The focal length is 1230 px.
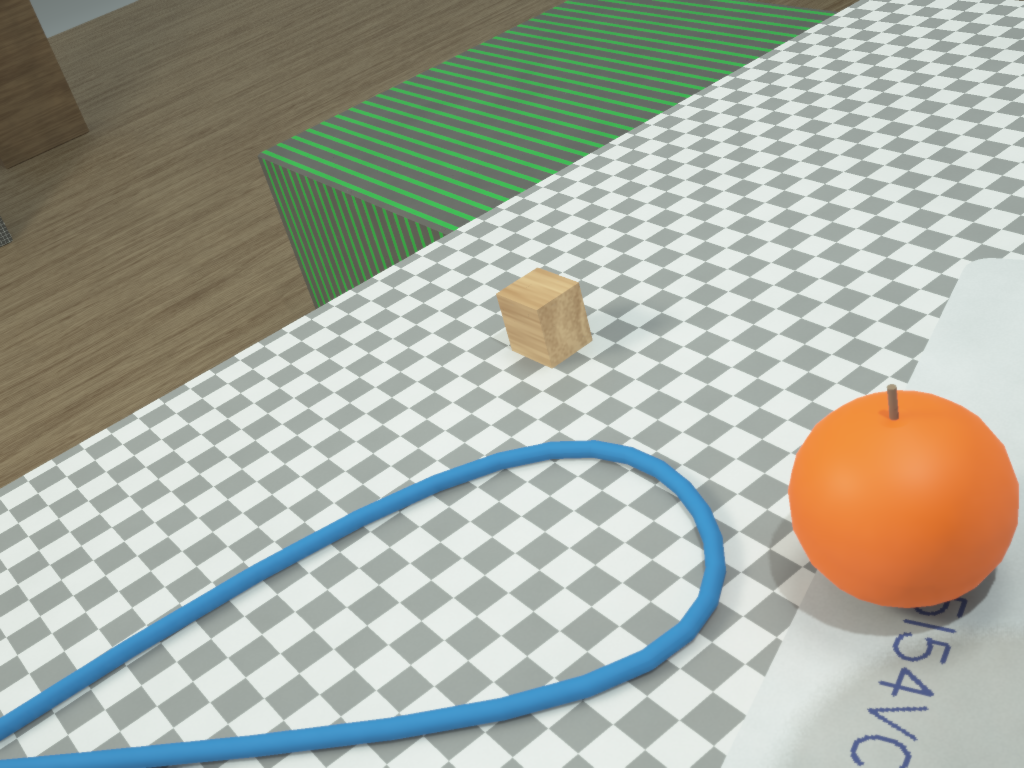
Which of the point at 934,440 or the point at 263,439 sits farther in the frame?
the point at 263,439

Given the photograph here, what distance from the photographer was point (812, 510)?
1.078ft

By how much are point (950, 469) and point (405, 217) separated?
3.746ft

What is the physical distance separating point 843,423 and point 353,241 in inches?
50.67

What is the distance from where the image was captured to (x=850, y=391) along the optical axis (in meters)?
0.431

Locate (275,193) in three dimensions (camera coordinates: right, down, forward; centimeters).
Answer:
(-32.7, -26.3, 170.6)

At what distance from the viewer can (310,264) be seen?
1.741 m

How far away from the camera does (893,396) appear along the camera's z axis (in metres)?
0.321

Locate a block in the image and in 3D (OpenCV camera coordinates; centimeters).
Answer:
(545, 317), at (1.3, -2.6, 47.7)

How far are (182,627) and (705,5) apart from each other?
152.0 centimetres

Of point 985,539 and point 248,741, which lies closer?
point 985,539

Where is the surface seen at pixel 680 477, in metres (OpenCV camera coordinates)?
(0.055, 0.031, 0.405)

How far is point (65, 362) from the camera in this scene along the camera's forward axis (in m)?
2.237

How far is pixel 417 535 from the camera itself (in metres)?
0.423

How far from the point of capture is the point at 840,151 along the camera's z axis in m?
0.582

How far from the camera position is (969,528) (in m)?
0.313

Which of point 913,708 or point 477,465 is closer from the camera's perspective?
point 913,708

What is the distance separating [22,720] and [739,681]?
22.3cm
